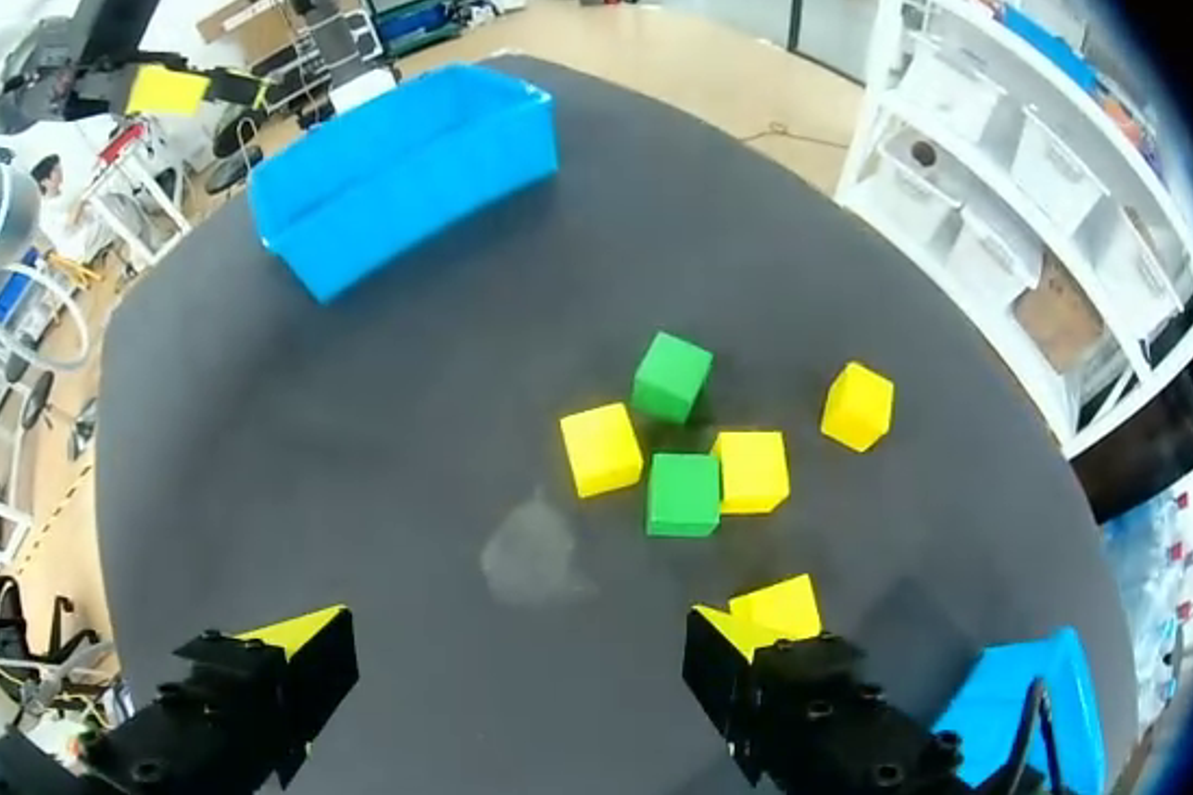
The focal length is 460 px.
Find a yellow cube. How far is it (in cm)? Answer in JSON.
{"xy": [600, 442], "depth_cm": 19.9}
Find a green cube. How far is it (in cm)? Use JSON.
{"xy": [674, 372], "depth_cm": 20.6}
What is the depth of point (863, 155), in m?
0.876
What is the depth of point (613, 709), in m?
0.180
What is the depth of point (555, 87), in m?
0.392
